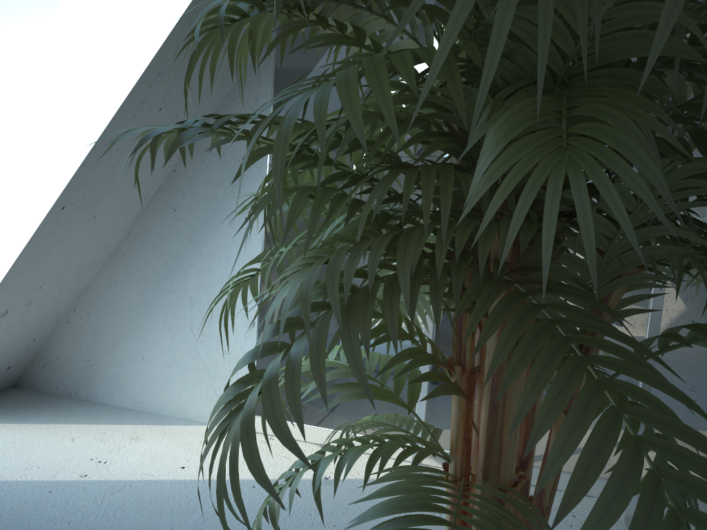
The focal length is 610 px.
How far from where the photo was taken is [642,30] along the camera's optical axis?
45cm

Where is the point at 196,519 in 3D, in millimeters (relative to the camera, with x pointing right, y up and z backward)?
(-394, -639, -1537)

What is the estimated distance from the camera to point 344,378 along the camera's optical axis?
2.02 meters

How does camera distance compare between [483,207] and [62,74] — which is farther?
[62,74]

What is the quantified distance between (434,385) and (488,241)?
1467mm

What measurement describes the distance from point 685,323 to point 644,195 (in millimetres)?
2217

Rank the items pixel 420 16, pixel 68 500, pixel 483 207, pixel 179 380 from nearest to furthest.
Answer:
pixel 483 207 → pixel 420 16 → pixel 68 500 → pixel 179 380

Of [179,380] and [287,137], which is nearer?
[287,137]

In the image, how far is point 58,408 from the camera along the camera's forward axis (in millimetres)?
2211

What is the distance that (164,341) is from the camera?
2201 millimetres

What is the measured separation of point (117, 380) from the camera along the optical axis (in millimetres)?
2269

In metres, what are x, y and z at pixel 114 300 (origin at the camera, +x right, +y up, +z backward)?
(-0.87, -0.13, -2.24)

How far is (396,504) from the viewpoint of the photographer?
0.57 m

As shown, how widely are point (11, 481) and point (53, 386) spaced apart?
0.74 metres

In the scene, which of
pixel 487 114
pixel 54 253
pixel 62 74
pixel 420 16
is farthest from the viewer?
pixel 54 253

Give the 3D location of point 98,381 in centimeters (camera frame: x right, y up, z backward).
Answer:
(-96, -44, -229)

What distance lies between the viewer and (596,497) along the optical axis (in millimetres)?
1828

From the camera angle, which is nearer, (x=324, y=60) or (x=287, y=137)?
(x=287, y=137)

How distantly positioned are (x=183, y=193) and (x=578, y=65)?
71.1 inches

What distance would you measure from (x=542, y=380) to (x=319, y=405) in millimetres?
1648

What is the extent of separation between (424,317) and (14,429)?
161 centimetres

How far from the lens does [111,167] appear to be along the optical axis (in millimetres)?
1847

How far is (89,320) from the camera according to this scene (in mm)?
2282
